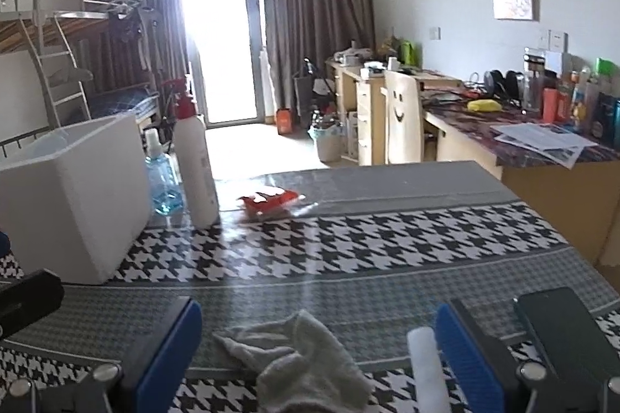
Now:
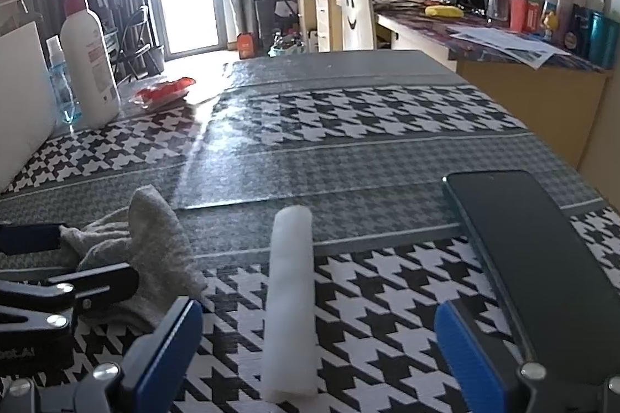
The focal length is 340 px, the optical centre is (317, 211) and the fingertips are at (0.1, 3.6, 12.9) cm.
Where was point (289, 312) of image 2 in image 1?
[435, 402]
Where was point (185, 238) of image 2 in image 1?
[346, 352]
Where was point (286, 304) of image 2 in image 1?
[432, 397]
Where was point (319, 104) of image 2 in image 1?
[409, 228]
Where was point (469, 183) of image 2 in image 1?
[532, 302]
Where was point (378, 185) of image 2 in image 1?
[469, 305]
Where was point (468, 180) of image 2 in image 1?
[531, 300]
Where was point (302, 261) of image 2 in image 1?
[436, 367]
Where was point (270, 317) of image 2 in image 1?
[422, 405]
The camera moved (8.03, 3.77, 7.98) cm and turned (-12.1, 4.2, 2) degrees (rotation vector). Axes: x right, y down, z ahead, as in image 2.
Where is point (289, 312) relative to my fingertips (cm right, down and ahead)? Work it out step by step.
Same point in image 1: (435, 402)
Lens distortion: too large to triangulate
Depth ~ 14.4 cm
Right of the camera = (x - centre x) * depth / focal length = (289 - 317) * 14.4 / 340 = -1.2 cm
Down from the camera = (y - centre y) * depth / focal length = (312 - 211) * 14.4 / 340 = 4.3 cm
From the fingertips = (right, down, depth) - fingertips = (-1.2, 4.3, 14.4) - (0.1, 3.6, 12.9) = (-1.3, 0.7, 1.5) cm
Is that point where the fingertips would close? maybe
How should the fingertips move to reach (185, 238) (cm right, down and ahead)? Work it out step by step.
Same point in image 1: (346, 352)
Lens distortion: too large to triangulate
Depth ~ 17.6 cm
Right of the camera ~ -7.3 cm
Down from the camera ~ 1.5 cm
From the fingertips = (right, down, depth) - fingertips = (-7.3, 1.5, 17.6) - (0.1, 3.6, 12.9) = (-7.4, -2.1, 4.7) cm
Is that point where the fingertips would close? no
